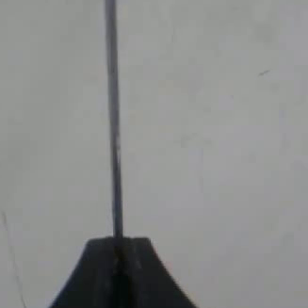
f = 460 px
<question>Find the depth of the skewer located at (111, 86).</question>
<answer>around 22.2 centimetres</answer>
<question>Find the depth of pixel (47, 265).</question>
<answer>around 27.6 centimetres</answer>
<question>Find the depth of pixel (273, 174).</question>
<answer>around 22.3 centimetres</answer>
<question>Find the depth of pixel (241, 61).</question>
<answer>around 20.6 centimetres</answer>
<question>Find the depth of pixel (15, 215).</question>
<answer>around 26.7 centimetres</answer>
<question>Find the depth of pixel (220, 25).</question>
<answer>around 20.1 centimetres</answer>
